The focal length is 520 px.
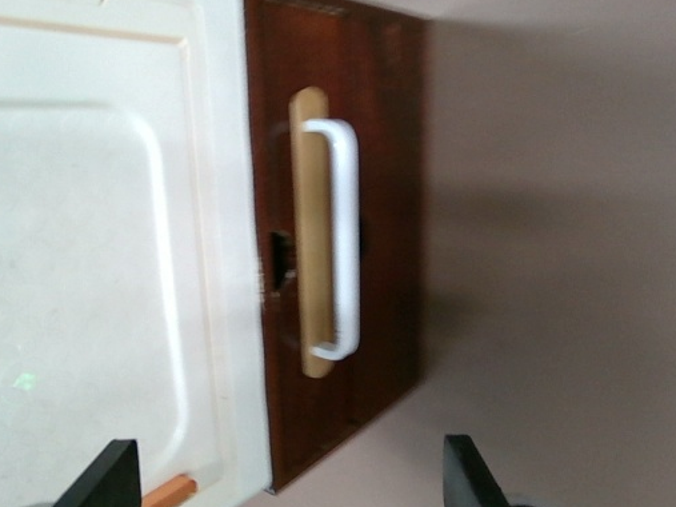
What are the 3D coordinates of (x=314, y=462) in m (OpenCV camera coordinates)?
(-0.019, 0.168, 0.414)

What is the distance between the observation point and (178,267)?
288mm

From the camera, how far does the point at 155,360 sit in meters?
0.29

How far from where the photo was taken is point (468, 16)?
1.349ft

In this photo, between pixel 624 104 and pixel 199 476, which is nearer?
pixel 199 476

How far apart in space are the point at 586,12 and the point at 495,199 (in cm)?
14.7

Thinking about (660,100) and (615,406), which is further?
(615,406)

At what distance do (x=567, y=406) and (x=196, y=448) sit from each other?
0.30m

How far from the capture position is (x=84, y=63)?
0.766 feet

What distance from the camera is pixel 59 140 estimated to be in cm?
23.1

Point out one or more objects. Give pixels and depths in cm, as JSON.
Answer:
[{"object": "white bar handle", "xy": [348, 234], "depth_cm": 34.7}, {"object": "small brown strip", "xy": [164, 504], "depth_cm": 29.8}]

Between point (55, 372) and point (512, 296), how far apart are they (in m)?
0.35

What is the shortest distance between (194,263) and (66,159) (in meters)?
0.09

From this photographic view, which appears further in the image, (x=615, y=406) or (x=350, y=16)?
(x=615, y=406)

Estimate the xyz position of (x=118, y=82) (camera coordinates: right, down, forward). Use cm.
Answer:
(-10.6, -8.3, 24.6)

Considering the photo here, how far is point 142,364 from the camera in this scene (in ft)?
0.92

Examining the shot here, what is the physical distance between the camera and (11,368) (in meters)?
0.23

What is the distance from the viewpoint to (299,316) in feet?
1.22
